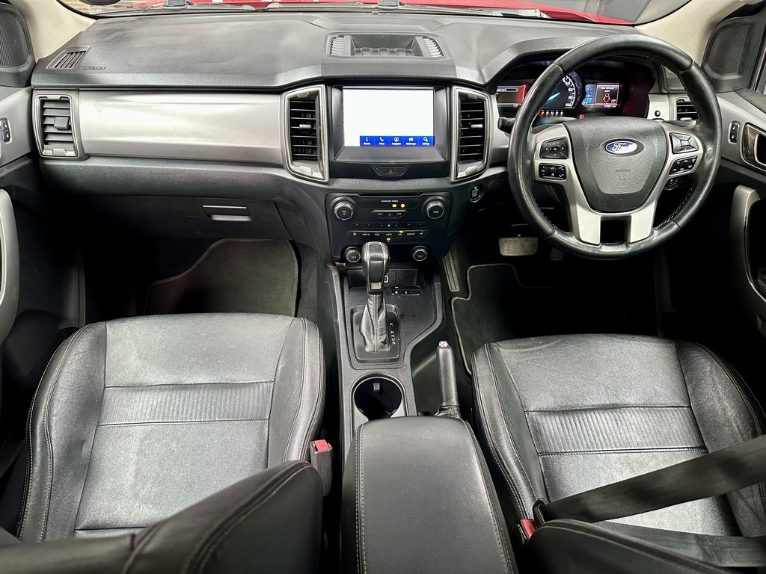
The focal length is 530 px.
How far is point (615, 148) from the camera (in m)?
0.904
